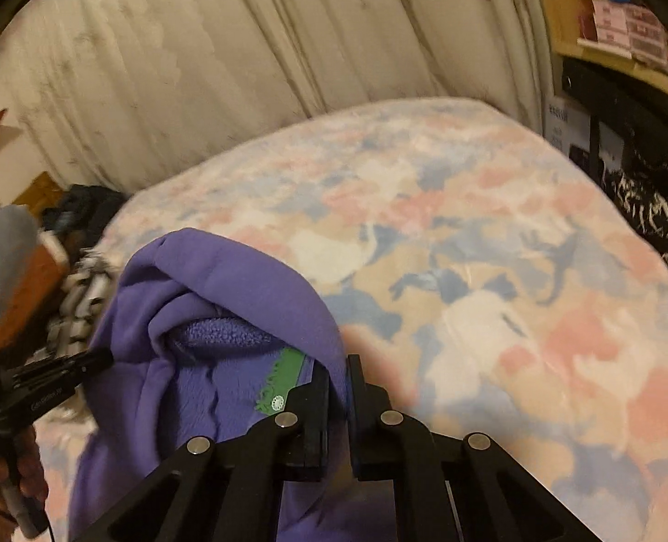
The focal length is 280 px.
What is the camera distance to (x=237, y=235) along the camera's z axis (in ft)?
1.430

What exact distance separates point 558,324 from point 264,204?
1.544 feet

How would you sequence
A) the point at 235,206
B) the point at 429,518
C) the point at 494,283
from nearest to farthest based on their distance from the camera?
1. the point at 429,518
2. the point at 494,283
3. the point at 235,206

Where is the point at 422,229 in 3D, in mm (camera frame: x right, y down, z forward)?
(108, -52, 328)

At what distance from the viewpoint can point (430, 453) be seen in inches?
2.30

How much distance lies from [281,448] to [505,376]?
0.656ft

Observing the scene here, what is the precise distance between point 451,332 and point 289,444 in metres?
0.199

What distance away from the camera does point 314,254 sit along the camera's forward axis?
35.0 centimetres

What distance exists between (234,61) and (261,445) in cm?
122.5

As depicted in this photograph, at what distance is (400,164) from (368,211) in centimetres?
13.7

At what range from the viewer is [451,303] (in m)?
0.249

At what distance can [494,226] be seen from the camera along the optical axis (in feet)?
0.969

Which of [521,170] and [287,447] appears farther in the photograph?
[521,170]

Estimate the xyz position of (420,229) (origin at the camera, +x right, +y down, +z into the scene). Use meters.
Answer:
(0.105, -0.052, 0.328)

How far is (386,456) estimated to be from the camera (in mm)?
63

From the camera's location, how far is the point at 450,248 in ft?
0.963

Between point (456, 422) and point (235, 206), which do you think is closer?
point (456, 422)

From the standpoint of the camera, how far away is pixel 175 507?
0.037 meters

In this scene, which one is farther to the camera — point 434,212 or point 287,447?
point 434,212

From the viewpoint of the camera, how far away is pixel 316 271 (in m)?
0.329

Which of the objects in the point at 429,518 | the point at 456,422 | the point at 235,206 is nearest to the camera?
the point at 429,518

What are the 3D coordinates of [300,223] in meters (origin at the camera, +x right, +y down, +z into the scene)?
(-0.048, -0.070, 0.407)

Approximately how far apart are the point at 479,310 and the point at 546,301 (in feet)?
0.244
